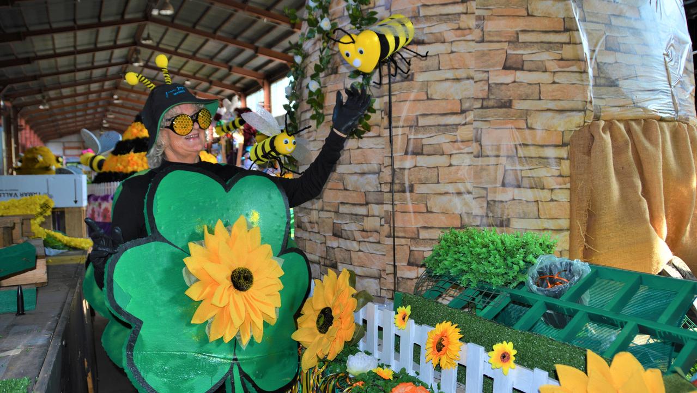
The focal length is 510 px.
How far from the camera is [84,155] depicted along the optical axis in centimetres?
753

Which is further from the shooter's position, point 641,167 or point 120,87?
point 120,87

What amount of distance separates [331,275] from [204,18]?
11922mm

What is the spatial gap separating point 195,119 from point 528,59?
173cm

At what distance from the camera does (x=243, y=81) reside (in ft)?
58.5

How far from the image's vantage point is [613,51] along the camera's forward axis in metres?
2.63

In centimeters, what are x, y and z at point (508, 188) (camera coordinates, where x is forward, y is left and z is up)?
(265, -82, 4)

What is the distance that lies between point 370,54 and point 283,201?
76 cm

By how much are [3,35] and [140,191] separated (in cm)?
1140

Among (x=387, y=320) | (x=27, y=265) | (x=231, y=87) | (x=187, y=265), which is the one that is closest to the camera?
(x=187, y=265)

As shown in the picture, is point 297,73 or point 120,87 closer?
point 297,73

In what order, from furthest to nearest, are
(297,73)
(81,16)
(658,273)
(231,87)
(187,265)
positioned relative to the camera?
(231,87), (81,16), (297,73), (658,273), (187,265)

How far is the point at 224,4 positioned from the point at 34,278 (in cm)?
931

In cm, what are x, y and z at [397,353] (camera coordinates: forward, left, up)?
(167, -16, -51)

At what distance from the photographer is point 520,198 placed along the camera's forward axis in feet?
8.66

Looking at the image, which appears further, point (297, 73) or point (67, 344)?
point (297, 73)

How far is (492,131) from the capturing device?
104 inches

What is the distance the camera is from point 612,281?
4.74ft

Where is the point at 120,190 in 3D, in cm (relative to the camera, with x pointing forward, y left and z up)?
(174, 77, 2)

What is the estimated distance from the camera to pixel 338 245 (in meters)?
3.11

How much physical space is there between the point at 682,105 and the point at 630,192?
0.70 meters

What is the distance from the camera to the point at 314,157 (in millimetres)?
3254

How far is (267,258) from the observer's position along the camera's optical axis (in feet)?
4.83
